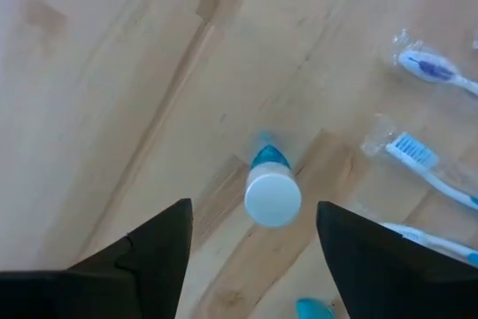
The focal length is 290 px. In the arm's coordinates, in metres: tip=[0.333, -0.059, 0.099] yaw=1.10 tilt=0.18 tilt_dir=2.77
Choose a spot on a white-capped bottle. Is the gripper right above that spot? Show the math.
White-capped bottle: pixel (273, 188)
Spot straight below the gripper: (254, 207)
Error right in the image ≈ 0.007 m
Error up in the image ≈ 0.008 m
Image right, in the arm's axes = (cos(yaw), sin(yaw)) = (cos(1.10), sin(1.10)) = (0.454, 0.891)
Image up, in the arm's axes = (-sin(yaw), cos(yaw)) = (-0.891, 0.454)
Move = error right × image right + error up × image up = 0.007 × (0.454, 0.891) + 0.008 × (-0.891, 0.454) = (-0.004, 0.010) m
Goal = tip + move = (0.333, -0.059) + (-0.004, 0.010) = (0.329, -0.049) m
Distance to move = √((-0.004)² + 0.010²) = 0.011 m
Lined up (within 0.02 m)? 0.011 < 0.02, so yes
